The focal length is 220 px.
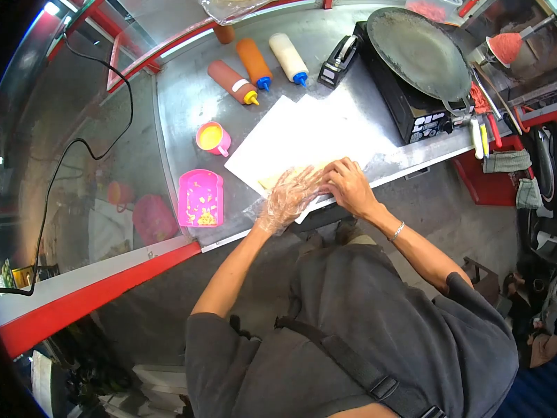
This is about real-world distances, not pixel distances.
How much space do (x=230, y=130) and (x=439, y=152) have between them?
63.3 centimetres

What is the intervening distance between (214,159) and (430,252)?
0.575m

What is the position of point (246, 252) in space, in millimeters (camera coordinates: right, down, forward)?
(-71, 95, 462)

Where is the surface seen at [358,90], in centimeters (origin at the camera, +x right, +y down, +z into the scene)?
(22.5, -35.0, 52.8)

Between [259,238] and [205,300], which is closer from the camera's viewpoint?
[205,300]

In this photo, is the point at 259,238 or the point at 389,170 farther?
the point at 389,170

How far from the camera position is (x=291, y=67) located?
0.489 metres

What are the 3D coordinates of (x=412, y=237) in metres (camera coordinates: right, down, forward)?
(0.275, 0.059, 0.378)

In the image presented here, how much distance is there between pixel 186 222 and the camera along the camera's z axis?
58.0cm

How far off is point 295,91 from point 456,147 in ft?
1.796

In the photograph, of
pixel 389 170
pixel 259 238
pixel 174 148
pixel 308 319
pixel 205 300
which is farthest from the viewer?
pixel 174 148

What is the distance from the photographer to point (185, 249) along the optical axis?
1.684 ft

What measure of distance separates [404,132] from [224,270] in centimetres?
56.0

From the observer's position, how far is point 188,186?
0.575 m

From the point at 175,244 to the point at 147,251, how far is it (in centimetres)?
10.9

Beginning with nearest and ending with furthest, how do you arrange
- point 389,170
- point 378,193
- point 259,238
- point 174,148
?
1. point 259,238
2. point 389,170
3. point 174,148
4. point 378,193

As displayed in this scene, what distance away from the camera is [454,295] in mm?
238

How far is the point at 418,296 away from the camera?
26.2 centimetres

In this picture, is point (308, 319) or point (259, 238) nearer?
point (308, 319)

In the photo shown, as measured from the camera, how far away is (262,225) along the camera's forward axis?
19.57 inches

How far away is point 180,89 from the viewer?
57.7cm

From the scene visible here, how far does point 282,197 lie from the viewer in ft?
1.633

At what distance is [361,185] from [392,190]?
1232mm
